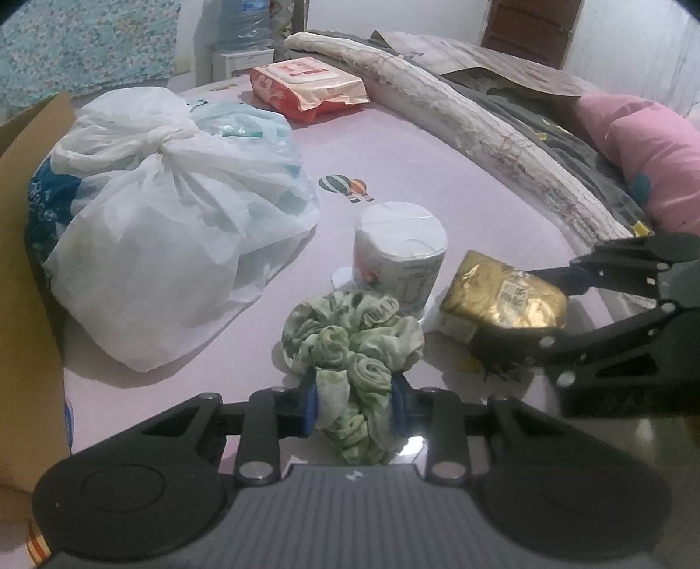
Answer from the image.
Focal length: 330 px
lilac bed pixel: (394,145)
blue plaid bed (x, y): blue plaid bed not visible
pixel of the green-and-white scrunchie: (350,350)
